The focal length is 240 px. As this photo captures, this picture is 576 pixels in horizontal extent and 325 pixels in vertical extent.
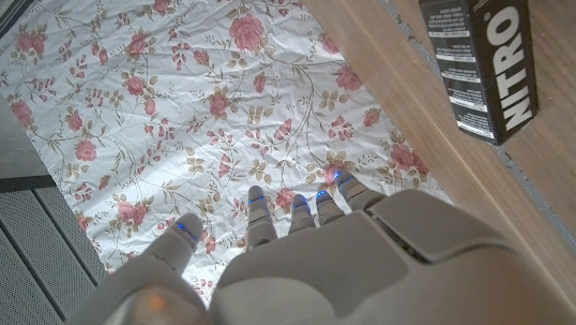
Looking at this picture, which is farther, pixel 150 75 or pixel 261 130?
pixel 150 75

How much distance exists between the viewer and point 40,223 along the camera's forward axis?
1.255 meters

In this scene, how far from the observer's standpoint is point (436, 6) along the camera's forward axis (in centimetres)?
17.2

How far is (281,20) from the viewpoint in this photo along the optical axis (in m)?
0.584

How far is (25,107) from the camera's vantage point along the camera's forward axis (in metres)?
0.728

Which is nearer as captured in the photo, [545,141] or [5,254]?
[545,141]

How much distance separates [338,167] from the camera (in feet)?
1.770

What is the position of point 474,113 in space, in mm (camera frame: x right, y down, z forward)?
(159, -38, 205)

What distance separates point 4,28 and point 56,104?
310mm

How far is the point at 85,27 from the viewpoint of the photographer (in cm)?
69.7

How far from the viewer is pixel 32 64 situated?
0.731m

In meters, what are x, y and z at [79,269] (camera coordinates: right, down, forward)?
(-1.088, 0.516, 1.236)

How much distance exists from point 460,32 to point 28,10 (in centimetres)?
112.6

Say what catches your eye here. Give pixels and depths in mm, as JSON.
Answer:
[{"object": "black NITRO box", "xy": [483, 61], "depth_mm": 170}]

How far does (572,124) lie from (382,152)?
0.348 metres

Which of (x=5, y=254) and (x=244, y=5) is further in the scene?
(x=5, y=254)

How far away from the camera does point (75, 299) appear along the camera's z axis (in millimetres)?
1150

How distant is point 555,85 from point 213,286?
2.145ft
